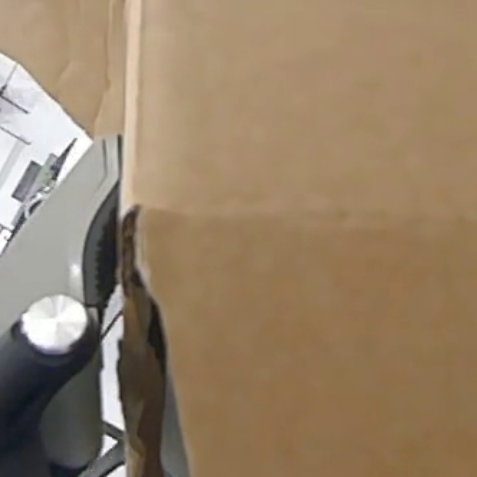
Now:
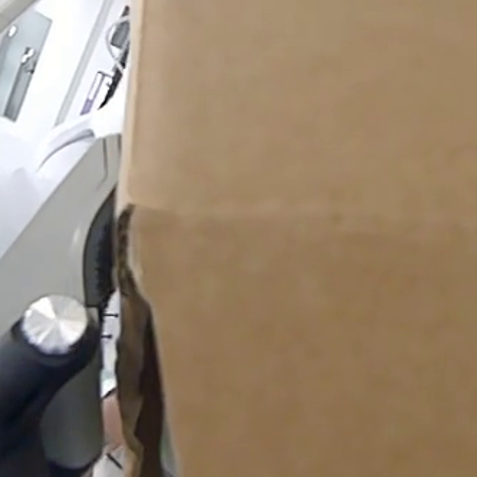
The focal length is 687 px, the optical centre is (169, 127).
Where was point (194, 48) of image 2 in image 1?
moved
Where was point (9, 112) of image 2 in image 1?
out of view
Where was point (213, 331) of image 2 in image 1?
moved
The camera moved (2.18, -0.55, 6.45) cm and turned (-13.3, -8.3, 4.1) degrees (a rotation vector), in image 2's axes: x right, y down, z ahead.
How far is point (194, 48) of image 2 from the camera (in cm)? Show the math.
Same point in image 1: it moved, so can't triangulate
Depth by eye ≈ 9.0 cm
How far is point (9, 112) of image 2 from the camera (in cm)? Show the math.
Same point in image 1: out of view, so can't triangulate
Depth by eye ≈ 655.2 cm
